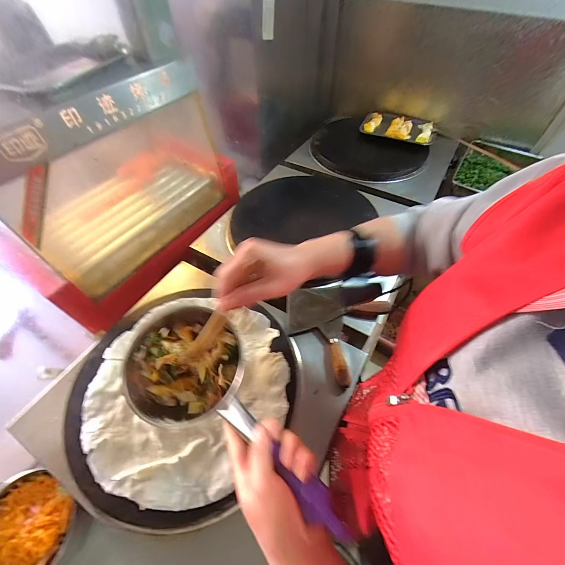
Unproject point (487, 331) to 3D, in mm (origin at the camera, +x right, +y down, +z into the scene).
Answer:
(146, 35, 194)

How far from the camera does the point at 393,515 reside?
0.711 ft

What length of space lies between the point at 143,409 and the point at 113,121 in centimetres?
52.8

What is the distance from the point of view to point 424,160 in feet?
2.835

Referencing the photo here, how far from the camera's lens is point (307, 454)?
0.883ft

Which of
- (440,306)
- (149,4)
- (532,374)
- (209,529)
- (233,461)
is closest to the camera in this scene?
(532,374)

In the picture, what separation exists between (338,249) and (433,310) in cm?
13.8

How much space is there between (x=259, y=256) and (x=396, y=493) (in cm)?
24.1

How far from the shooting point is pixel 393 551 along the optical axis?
0.688 ft

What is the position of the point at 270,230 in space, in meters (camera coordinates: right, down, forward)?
(-0.034, -0.145, 0.752)

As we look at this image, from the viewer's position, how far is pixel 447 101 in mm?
893

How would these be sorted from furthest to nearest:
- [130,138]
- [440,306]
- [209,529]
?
1. [130,138]
2. [209,529]
3. [440,306]

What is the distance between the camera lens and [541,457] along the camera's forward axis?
141 mm

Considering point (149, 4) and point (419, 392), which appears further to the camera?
point (149, 4)

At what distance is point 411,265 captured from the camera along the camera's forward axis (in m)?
0.354

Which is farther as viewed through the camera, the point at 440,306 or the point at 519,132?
the point at 519,132

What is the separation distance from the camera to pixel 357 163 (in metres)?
0.853

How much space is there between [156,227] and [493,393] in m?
0.759

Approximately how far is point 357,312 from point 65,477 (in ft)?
1.850

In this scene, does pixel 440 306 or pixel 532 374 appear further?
pixel 440 306

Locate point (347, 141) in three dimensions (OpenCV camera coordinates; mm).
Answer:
(221, -479, 921)

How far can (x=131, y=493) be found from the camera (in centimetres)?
38.0

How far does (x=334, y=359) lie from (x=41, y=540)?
0.539m
